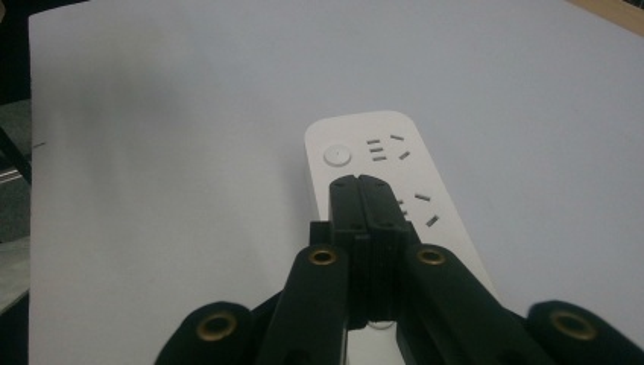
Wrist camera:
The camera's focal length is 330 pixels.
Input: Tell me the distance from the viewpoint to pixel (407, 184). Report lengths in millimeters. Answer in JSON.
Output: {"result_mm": 173}
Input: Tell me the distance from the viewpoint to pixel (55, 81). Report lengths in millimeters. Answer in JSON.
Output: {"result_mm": 277}
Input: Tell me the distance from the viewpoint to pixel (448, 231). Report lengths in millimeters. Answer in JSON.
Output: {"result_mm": 157}
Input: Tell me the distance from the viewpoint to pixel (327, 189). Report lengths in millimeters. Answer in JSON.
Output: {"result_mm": 173}
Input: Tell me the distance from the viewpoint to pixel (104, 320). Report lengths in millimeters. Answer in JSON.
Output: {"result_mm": 164}
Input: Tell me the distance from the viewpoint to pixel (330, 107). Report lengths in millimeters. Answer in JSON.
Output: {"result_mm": 258}
